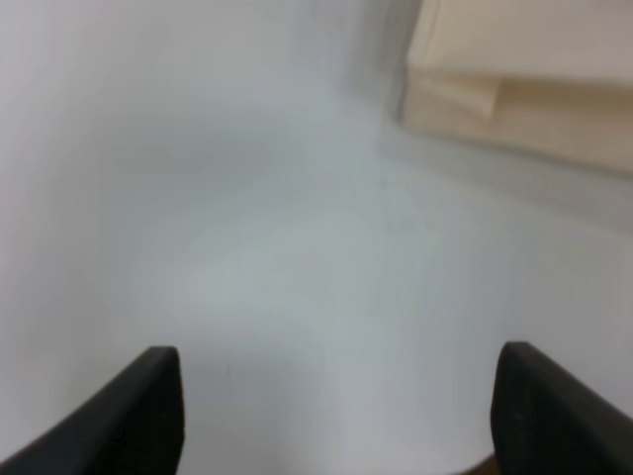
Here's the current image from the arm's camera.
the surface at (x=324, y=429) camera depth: 29cm
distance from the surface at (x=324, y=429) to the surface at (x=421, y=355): 6cm
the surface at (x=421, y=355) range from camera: 29cm
